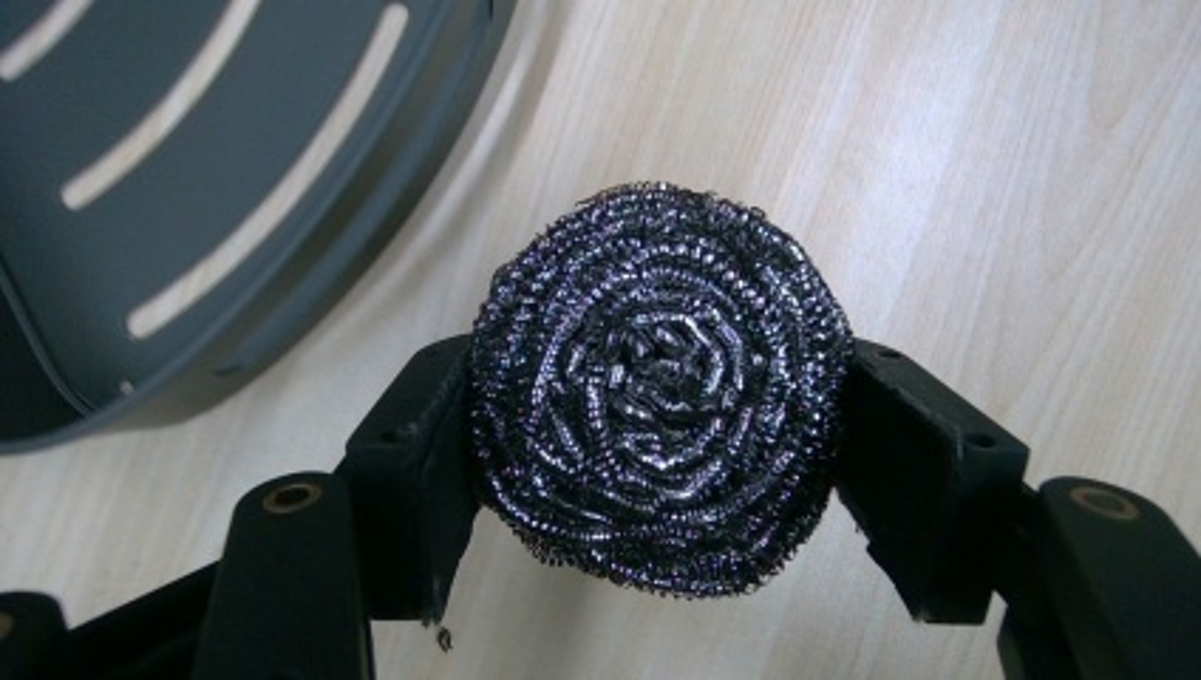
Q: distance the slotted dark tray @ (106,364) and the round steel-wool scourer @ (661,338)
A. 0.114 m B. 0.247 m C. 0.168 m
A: C
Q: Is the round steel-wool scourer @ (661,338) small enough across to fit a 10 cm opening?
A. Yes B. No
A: A
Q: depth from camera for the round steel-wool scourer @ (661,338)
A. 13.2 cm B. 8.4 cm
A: B
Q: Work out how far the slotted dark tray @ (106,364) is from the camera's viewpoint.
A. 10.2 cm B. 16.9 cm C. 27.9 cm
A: B
